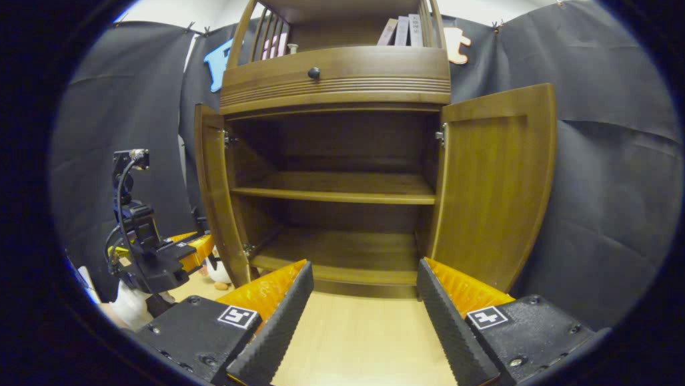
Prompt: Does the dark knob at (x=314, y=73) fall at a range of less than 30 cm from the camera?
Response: no

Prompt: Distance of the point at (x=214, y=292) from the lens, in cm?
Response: about 56.7 cm

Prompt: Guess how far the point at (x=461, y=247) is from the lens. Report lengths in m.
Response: about 0.304 m

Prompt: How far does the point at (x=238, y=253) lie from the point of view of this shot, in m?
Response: about 0.518 m

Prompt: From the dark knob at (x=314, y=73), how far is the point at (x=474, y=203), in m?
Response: about 0.409 m

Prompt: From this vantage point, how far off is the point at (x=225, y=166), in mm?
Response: about 484 mm

